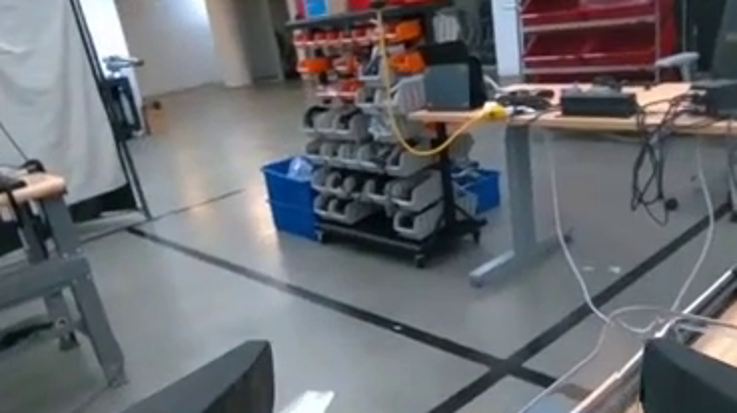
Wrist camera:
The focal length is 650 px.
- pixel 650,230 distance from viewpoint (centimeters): 318.5
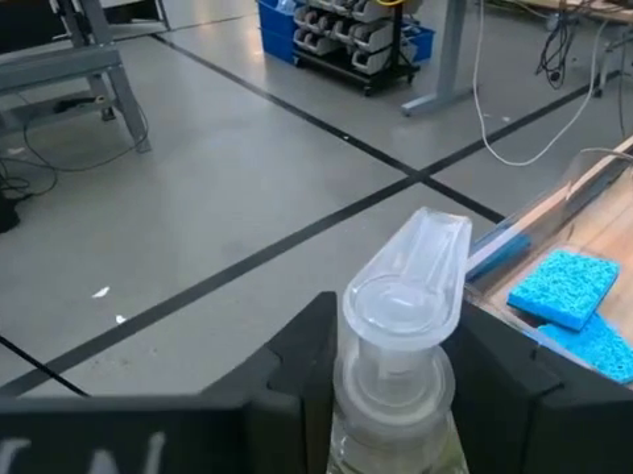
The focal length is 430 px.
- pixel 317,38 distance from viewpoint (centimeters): 315.1
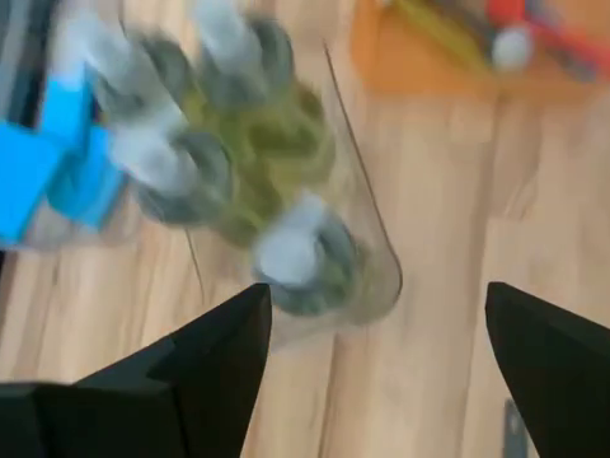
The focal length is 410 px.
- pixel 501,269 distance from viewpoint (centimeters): 39.8
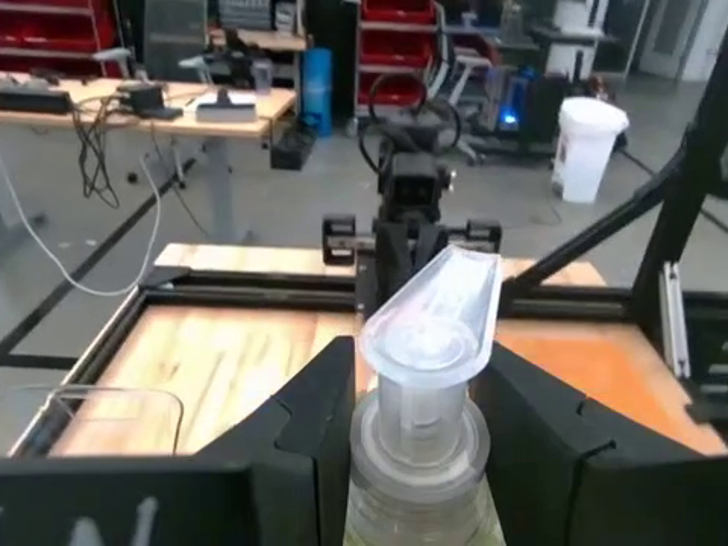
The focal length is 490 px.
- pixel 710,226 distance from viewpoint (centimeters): 309.4
